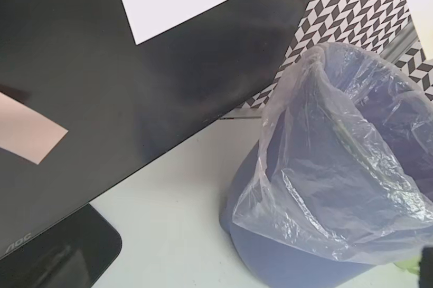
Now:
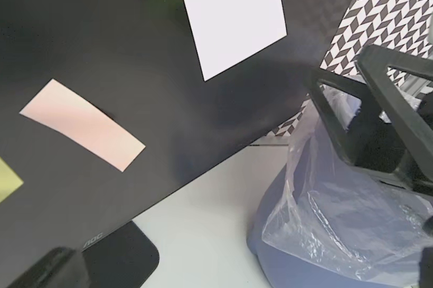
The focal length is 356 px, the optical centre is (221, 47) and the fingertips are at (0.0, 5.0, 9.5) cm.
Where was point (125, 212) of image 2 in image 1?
[57, 209]
